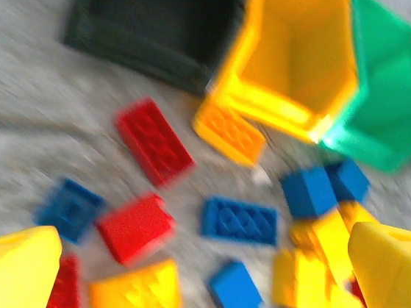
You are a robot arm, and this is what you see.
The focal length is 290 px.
Prompt: Grasp planning: width of the red brick at pixel (135, 227) (millimetres)?
Response: About 43 mm, judging by the image.

Prompt: What's the biggest dimension of the blue brick at pixel (239, 219) (millimetres)?
Response: I'd put the blue brick at pixel (239, 219) at 67 mm.

Prompt: Can you tell how far the blue brick at pixel (239, 219) is from the camera (millimetres)?
Response: Around 234 mm.

Prompt: Not the length, the width: how wide is the blue brick at pixel (239, 219) (millimetres)?
Response: 32 mm wide.

